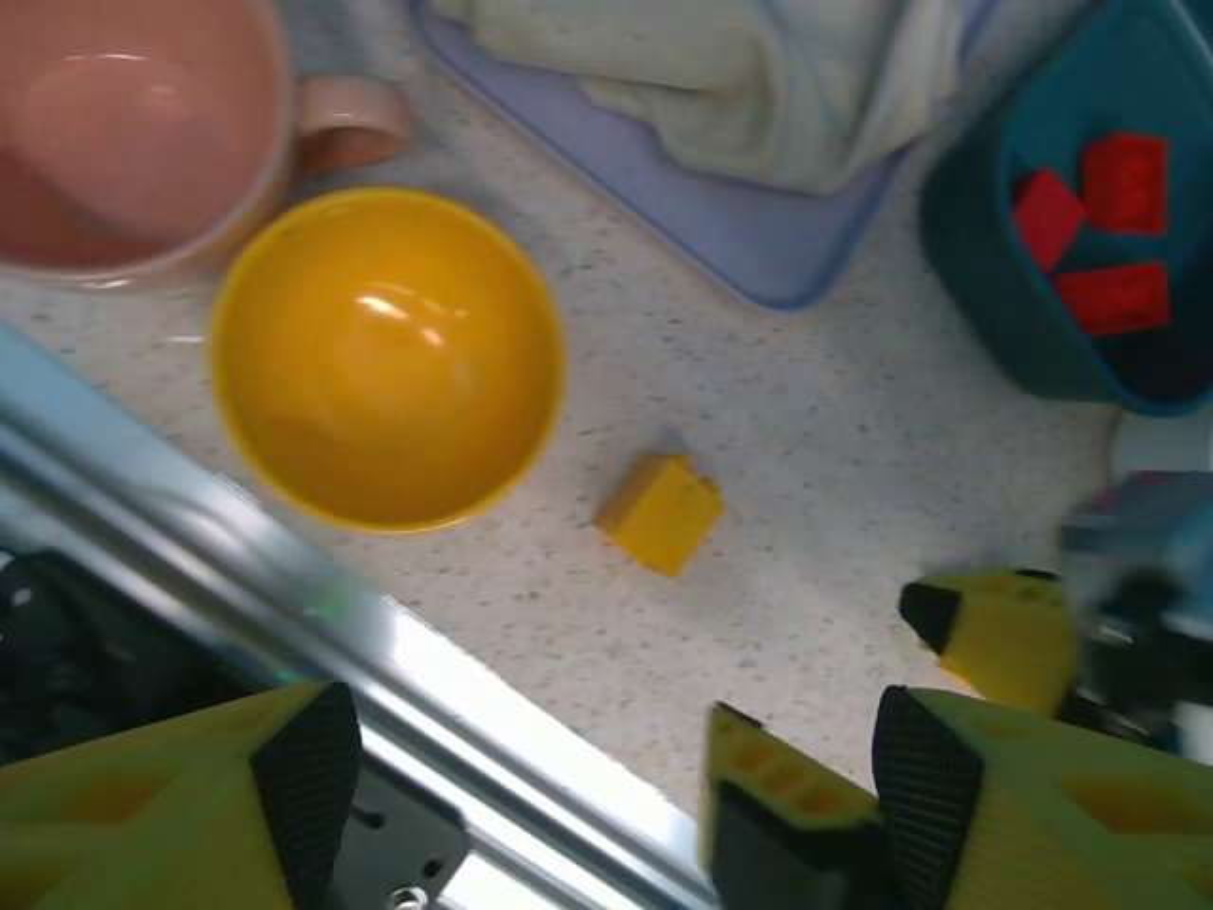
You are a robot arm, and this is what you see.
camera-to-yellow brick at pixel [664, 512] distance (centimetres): 29
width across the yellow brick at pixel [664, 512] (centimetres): 4
